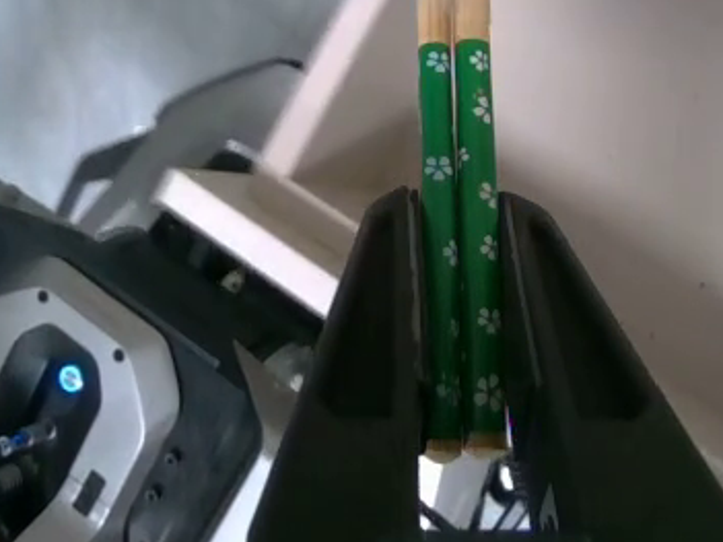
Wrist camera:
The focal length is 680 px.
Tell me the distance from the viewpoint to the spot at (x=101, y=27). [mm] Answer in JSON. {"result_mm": 968}
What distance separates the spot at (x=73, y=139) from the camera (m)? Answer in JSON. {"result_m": 1.036}
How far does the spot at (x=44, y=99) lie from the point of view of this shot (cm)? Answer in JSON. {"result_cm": 104.4}
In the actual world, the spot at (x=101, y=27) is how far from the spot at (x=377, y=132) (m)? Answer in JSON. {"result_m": 0.754}
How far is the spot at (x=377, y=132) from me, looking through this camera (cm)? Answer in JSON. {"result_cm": 37.7}
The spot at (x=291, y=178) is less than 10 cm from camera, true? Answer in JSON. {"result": false}
